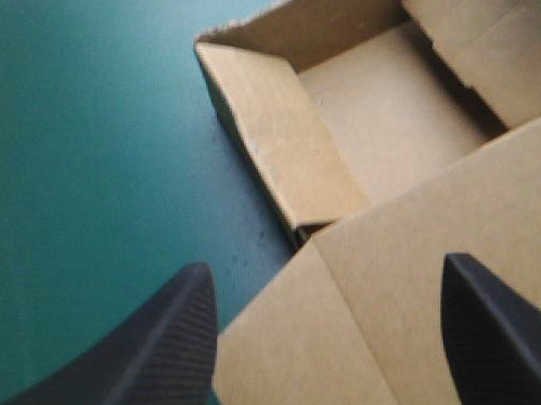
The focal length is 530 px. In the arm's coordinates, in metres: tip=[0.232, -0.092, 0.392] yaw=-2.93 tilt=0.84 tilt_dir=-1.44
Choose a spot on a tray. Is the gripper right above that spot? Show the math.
Tray: pixel (397, 106)
Spot straight below the gripper: (293, 392)
Gap right in the image ≈ 0.099 m
Gap up in the image ≈ 0.248 m
Image right, in the arm's axes = (cos(yaw), sin(yaw)) = (cos(-2.93), sin(-2.93)) = (-0.978, -0.210)
Image up, in the arm's axes = (-sin(yaw), cos(yaw)) = (0.210, -0.978)
Move = gap right × image right + gap up × image up = 0.099 × (-0.978, -0.210) + 0.248 × (0.210, -0.978) = (-0.045, -0.263) m
Target = tip + move = (0.232, -0.092) + (-0.045, -0.263) = (0.187, -0.355) m
Length of the move = √((-0.045)² + (-0.263)²) = 0.267 m
Lined up (within 0.02 m)? 0.267 ≥ 0.02, so no
